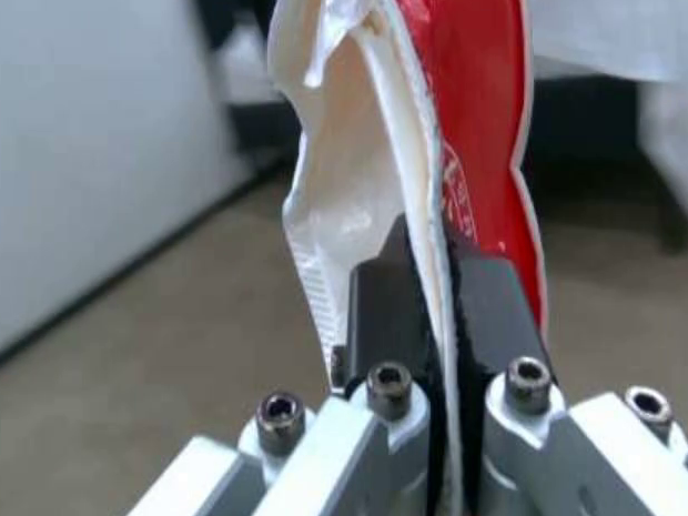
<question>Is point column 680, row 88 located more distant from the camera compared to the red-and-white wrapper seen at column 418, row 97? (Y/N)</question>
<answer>Y</answer>
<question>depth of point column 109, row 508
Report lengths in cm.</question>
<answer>133.7 cm</answer>
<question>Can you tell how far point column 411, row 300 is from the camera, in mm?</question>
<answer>110 mm</answer>
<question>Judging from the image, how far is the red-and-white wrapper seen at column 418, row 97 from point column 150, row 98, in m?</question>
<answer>2.459 m</answer>
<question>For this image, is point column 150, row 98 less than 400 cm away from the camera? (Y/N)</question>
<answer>Y</answer>
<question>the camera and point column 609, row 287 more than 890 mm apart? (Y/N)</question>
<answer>Y</answer>
